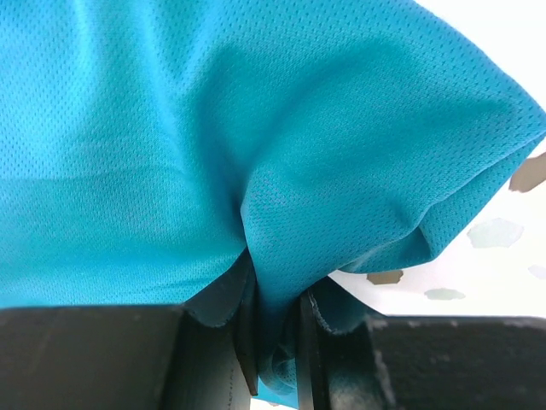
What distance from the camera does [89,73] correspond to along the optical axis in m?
0.10

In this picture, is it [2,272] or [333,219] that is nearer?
[333,219]

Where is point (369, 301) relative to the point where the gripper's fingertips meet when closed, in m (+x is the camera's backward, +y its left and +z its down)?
(-0.010, -0.044, 0.026)

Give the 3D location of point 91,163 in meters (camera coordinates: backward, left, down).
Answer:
(-0.118, 0.067, -0.017)

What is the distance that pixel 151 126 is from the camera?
11.2cm

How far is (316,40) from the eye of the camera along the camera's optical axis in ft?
0.30

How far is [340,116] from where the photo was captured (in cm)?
9.8

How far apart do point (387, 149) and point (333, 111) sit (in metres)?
0.02

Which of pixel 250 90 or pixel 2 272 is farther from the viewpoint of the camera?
pixel 2 272

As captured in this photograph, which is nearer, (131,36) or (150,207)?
(131,36)

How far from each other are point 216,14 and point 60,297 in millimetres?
143

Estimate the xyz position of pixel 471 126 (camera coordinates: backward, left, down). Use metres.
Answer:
(-0.093, -0.053, -0.023)

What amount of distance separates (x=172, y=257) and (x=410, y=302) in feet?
0.36

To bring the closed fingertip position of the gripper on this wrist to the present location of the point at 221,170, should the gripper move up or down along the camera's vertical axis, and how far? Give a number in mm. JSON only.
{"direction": "up", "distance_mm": 32}

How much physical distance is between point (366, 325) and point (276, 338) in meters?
0.08

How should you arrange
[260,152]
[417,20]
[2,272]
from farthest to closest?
[2,272], [260,152], [417,20]

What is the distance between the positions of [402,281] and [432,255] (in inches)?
1.23

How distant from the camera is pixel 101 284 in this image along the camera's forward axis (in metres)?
0.15

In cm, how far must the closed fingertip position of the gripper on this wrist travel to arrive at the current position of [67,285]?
9.7

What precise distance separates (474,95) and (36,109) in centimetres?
13.5

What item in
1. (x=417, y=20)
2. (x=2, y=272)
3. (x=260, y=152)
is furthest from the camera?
(x=2, y=272)

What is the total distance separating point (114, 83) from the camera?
0.10 m

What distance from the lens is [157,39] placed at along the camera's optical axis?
96mm

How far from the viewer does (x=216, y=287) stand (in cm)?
9.3

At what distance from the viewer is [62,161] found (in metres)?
0.12

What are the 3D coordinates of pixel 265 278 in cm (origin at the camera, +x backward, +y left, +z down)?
(-10.2, 0.4, 2.1)

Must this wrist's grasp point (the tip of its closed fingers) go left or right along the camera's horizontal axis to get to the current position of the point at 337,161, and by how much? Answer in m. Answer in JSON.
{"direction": "right", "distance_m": 0.019}
